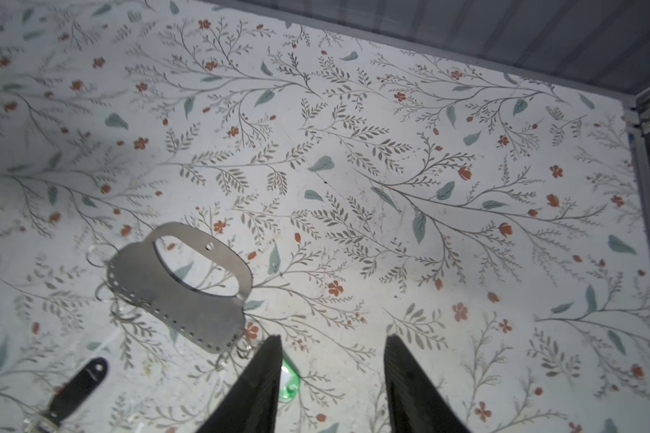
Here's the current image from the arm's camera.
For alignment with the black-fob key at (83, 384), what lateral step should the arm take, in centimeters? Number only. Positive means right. -21.8
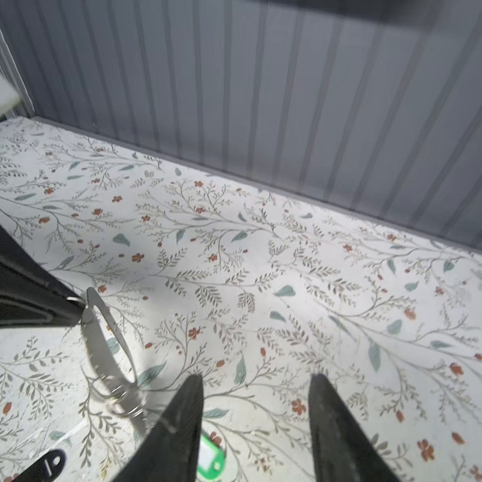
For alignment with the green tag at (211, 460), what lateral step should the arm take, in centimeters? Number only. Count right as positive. -4.0
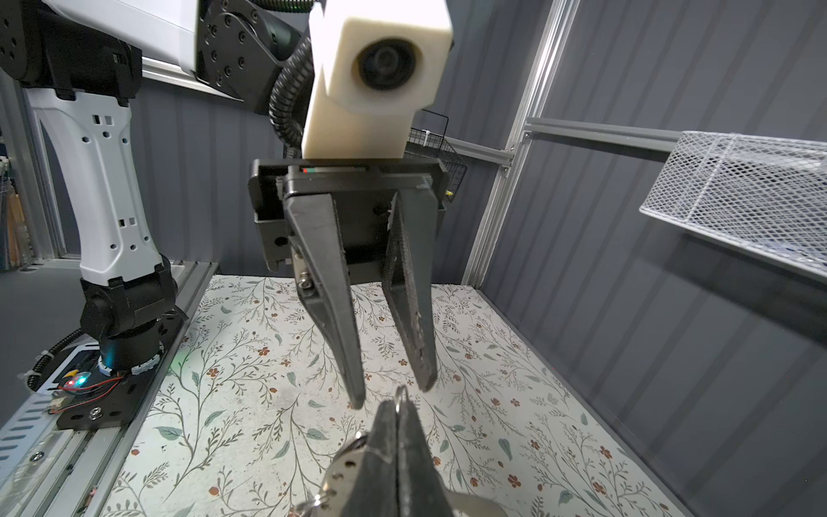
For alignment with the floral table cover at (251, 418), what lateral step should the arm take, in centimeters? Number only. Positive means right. -19.7
